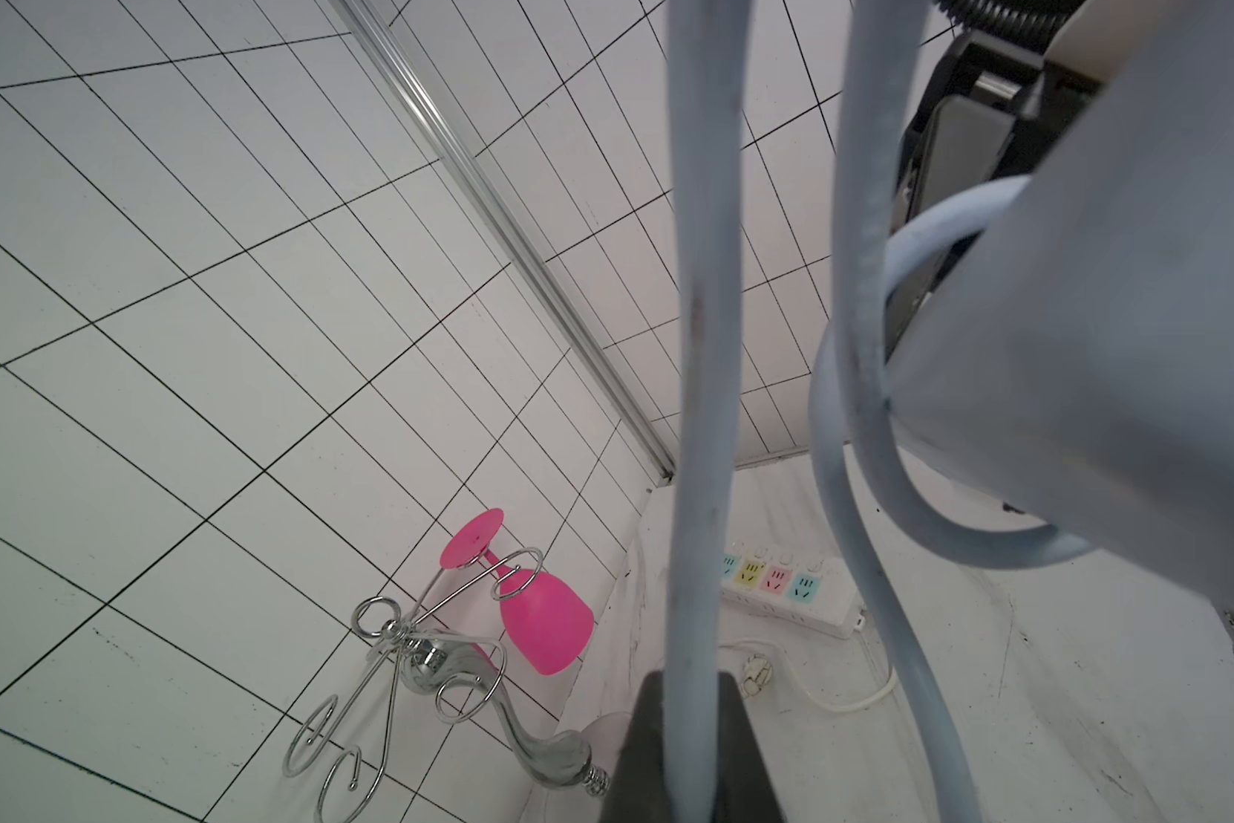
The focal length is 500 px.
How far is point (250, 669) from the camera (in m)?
0.43
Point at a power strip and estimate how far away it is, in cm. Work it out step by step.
Pixel: (785, 582)
Edge pixels: (783, 618), (803, 549)
Span in pixels = √((803 - 783)² + (618 - 549)²) = 72 px
True span ≈ 8.2 cm
Distance from the camera = focal length × true span / span in pixels = 500 × 8.2 / 72 = 56.9 cm
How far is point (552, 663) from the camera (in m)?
0.54
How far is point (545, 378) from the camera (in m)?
0.79
